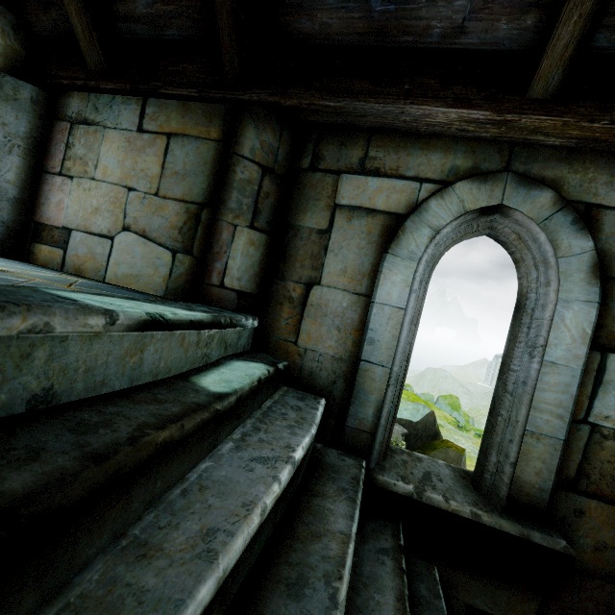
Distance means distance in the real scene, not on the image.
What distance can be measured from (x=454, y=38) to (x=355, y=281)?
4.98 feet

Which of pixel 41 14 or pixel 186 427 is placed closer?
pixel 186 427

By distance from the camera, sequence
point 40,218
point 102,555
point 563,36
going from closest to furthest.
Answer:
point 102,555
point 563,36
point 40,218

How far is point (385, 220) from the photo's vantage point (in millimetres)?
2203

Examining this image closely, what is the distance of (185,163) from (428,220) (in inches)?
71.3

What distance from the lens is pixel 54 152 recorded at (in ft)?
8.49

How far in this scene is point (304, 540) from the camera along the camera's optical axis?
125cm

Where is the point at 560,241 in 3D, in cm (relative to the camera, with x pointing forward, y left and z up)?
(193, -159, 41)

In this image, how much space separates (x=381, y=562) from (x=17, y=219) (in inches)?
139

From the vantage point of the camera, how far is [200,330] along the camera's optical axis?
147 cm

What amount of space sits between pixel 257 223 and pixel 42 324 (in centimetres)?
167

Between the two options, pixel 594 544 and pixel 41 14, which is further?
pixel 41 14

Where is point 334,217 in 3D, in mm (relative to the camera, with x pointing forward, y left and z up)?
(2287, -204, 668)

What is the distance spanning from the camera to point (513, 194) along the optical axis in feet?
6.56

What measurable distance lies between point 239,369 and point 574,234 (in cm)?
219

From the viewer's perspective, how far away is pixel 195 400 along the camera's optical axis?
1156 mm

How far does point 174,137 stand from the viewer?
2.33m

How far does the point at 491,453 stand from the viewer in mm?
2094

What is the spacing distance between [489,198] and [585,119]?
0.56m

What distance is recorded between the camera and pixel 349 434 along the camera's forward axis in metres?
2.19

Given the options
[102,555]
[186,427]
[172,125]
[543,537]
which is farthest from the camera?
[172,125]

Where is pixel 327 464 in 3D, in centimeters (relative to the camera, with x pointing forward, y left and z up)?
(189, -12, -96)

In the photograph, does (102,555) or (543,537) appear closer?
(102,555)
